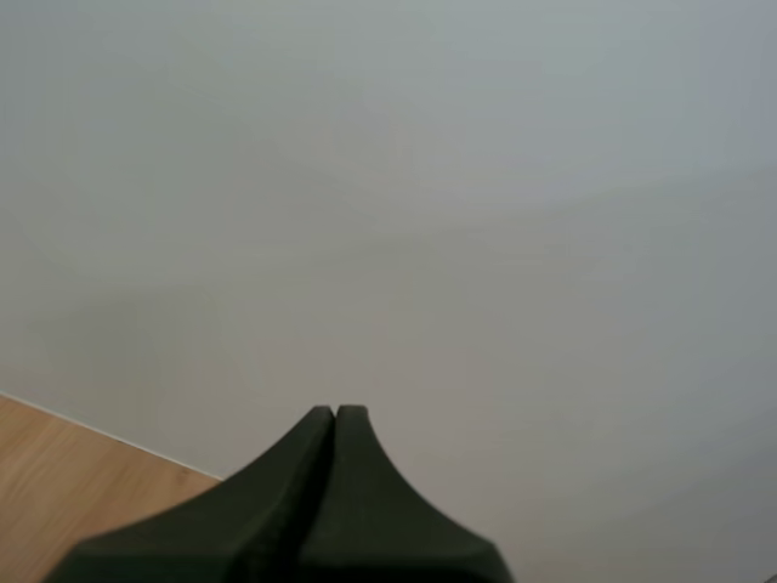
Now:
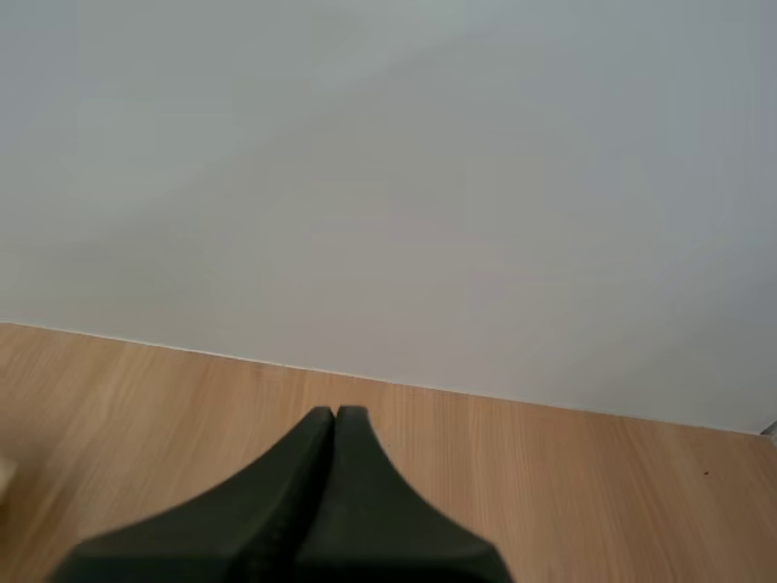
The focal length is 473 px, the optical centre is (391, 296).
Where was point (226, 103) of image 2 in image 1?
[238, 235]
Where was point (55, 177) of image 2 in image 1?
[53, 251]
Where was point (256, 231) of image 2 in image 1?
[228, 344]
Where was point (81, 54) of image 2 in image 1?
[126, 165]
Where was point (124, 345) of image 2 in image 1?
[50, 418]
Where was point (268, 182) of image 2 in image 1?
[254, 306]
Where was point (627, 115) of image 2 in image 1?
[573, 331]
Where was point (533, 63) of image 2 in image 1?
[505, 273]
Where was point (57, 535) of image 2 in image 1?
out of view
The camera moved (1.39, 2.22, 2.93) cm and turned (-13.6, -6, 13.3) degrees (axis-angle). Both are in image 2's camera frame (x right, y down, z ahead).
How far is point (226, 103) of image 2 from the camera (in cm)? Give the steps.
In image 1: (238, 235)
Lens distortion: small
Corrected for the turn = (238, 235) rotated by (13.6, 6, -13.3) degrees = (261, 153)
Disparity in y = 153 - 103 = 50 px
Pixels from centre = 153 - 296 = -143 px
Depth = (focal length * move down - pixels from centre * move ahead) / disparity = (473 * 2.22 - (-143) * 2.93) / 50 = (1050.06 - (-418.99)) / 50 = 1469.05 / 50 = 29.4 cm
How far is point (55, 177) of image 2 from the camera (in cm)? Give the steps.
In image 1: (53, 251)
Lens distortion: small
Corrected for the turn = (53, 251) rotated by (13.6, 6, -13.3) degrees = (100, 214)
Disparity in x = 100 - 55 = 45 px
Pixels from centre = 100 - 391 = -291 px
Depth = (focal length * move right - pixels from centre * move ahead) / disparity = (473 * 1.39 - (-291) * 2.93) / 45 = (657.47 - (-852.63)) / 45 = 1510.1 / 45 = 33.6 cm
